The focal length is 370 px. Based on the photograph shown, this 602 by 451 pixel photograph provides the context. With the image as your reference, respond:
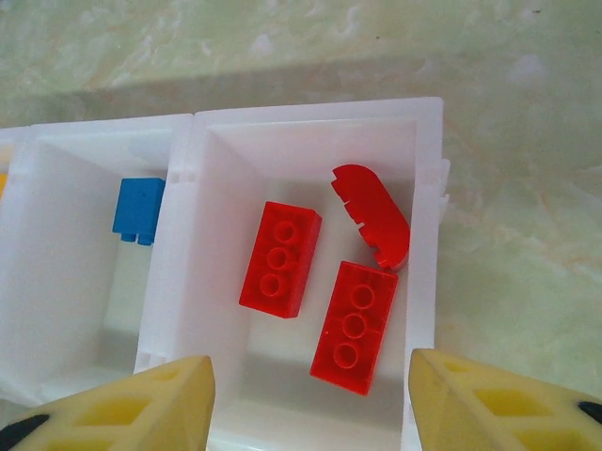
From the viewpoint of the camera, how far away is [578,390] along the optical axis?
0.588ft

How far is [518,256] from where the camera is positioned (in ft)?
0.653

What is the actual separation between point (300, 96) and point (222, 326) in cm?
16.6

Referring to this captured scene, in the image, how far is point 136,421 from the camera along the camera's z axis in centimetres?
6.1

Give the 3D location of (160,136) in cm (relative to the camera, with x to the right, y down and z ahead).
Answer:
(-7.8, -4.9, 19.8)

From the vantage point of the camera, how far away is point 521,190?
20.5cm

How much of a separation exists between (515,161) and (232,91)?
0.203m

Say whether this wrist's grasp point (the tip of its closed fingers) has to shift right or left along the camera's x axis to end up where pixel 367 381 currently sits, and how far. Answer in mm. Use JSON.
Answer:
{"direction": "right", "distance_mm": 31}

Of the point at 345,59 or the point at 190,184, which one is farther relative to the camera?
the point at 345,59

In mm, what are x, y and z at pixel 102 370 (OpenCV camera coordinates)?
(-145, 104, 261)

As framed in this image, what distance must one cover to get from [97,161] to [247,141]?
0.125 m

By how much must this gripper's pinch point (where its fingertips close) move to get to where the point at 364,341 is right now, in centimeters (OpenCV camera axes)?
(3.0, 2.4, 9.9)

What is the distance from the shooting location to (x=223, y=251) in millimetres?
200

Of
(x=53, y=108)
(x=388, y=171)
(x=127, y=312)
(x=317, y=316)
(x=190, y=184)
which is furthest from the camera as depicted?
(x=53, y=108)

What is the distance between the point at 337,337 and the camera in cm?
19.7

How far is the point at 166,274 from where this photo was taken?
0.572 feet

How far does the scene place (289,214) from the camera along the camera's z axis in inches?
8.59

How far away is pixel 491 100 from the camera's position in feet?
0.721

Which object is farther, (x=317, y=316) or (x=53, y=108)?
(x=53, y=108)

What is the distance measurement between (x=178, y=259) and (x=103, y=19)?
1.008ft

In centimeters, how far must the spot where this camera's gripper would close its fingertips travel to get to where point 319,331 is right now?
13.2

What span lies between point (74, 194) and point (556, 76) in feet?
1.023

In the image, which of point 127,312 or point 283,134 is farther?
point 127,312

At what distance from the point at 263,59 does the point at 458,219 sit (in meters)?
0.185

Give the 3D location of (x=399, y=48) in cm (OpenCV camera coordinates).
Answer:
(6.5, -12.0, 24.5)

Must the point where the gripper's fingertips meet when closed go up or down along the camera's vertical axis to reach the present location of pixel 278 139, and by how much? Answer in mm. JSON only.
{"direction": "up", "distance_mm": 81}

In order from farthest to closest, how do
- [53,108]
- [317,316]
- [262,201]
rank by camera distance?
[53,108] > [262,201] > [317,316]
